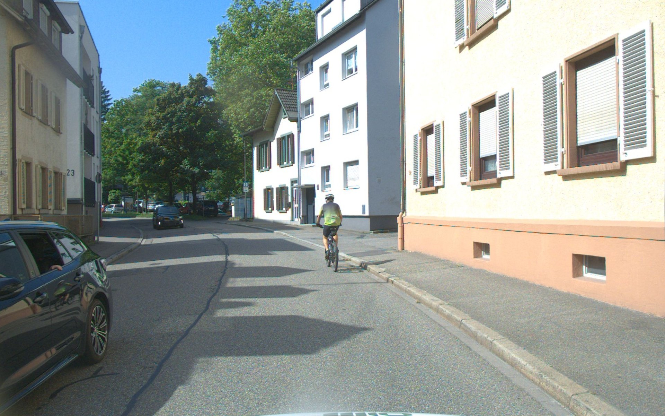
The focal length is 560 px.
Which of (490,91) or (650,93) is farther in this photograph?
(490,91)

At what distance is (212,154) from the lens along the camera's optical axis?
54247 millimetres

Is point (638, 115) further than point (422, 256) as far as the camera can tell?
No

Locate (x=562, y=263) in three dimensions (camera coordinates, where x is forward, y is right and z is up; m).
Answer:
(8.35, 3.35, -0.84)

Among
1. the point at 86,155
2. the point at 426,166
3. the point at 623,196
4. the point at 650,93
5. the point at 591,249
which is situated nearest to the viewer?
the point at 650,93

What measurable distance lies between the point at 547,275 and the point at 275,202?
1271 inches

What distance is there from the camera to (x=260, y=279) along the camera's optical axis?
1178 cm

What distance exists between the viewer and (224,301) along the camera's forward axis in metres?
9.04

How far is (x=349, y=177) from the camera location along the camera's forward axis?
30074mm

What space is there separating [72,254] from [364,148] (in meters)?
22.8

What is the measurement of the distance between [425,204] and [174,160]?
4462 cm

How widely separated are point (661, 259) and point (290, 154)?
107 feet

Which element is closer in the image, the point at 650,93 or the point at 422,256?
the point at 650,93

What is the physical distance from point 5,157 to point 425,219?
12.1 meters

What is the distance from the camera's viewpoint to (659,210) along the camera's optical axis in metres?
6.54

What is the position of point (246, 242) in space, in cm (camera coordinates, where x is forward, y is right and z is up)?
(2297, -374, -148)

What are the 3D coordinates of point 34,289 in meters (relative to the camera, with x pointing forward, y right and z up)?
(4.16, -2.26, -0.60)

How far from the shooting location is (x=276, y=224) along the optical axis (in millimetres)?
37211

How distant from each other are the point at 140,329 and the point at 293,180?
30193mm

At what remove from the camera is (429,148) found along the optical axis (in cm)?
1498

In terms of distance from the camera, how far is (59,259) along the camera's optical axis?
218 inches

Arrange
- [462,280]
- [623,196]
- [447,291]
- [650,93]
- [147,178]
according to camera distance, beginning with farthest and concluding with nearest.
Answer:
1. [147,178]
2. [462,280]
3. [447,291]
4. [623,196]
5. [650,93]

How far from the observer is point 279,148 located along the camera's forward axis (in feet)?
128
